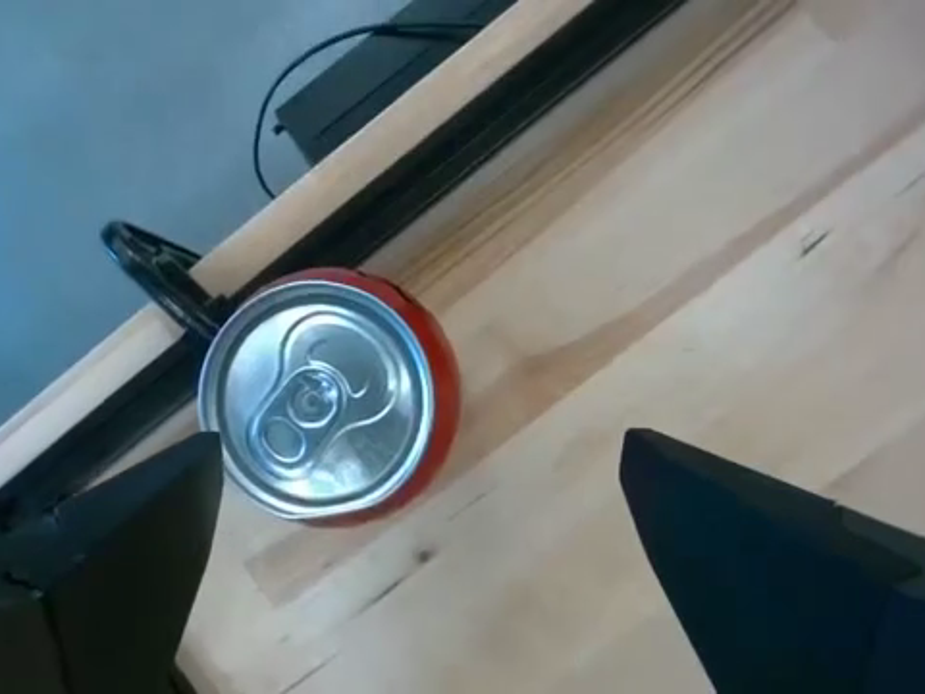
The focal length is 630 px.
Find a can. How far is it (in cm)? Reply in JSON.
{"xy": [330, 376], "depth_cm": 14.0}
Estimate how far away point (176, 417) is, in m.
0.268
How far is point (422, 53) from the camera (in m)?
0.612
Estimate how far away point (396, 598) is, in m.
0.258
